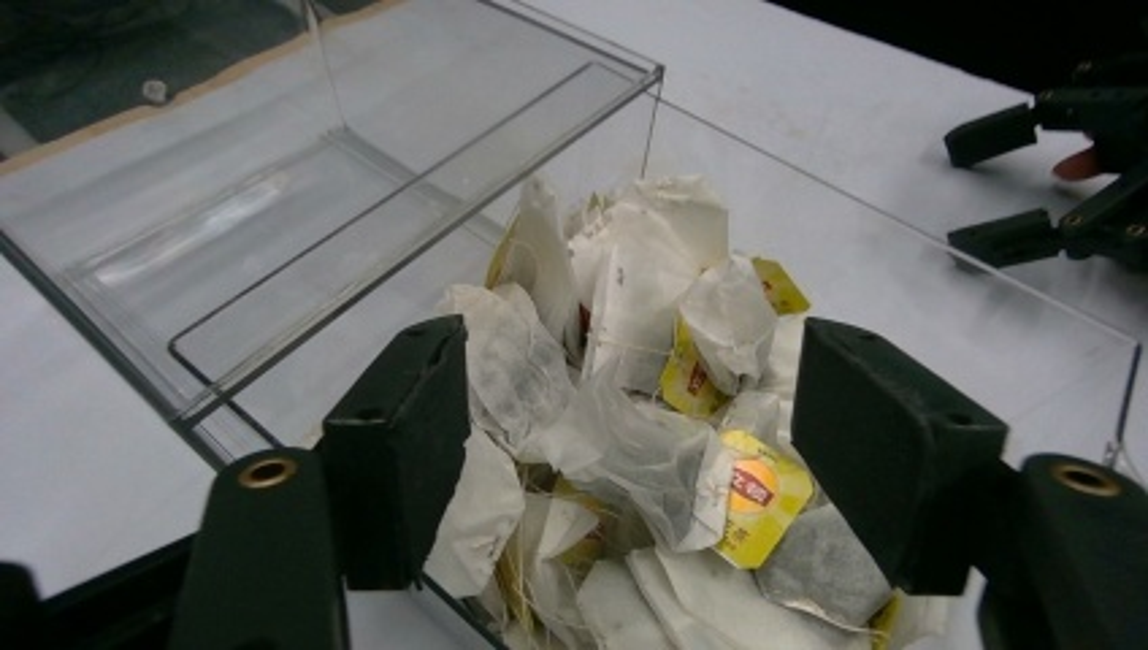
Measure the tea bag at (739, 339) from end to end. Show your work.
Actual span ~ 3.5 cm
Opposite edges: (707, 270), (758, 381)
Span in pixels = sqrt((758 - 707)**2 + (381 - 270)**2) = 122 px
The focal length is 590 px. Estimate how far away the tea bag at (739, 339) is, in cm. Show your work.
Depth = focal length * actual span / span in pixels = 590 * 3.5 / 122 = 16.9 cm
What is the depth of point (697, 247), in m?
0.190
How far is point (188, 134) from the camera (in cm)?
30.7
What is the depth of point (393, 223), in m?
0.134
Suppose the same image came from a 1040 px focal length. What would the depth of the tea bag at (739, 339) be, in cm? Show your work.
Depth = focal length * actual span / span in pixels = 1040 * 3.5 / 122 = 29.8 cm
